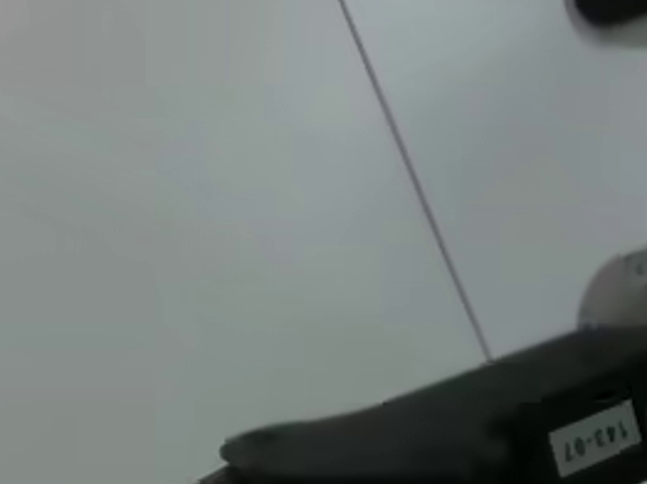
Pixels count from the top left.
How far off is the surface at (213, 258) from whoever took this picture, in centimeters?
63.8 centimeters
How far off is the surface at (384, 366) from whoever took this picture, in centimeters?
65.1 centimeters
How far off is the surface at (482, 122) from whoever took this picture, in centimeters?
79.4 centimeters
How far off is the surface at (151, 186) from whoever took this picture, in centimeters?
64.6 centimeters
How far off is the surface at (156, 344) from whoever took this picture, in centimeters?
59.3 centimeters
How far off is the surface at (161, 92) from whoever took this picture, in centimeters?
68.6 centimeters
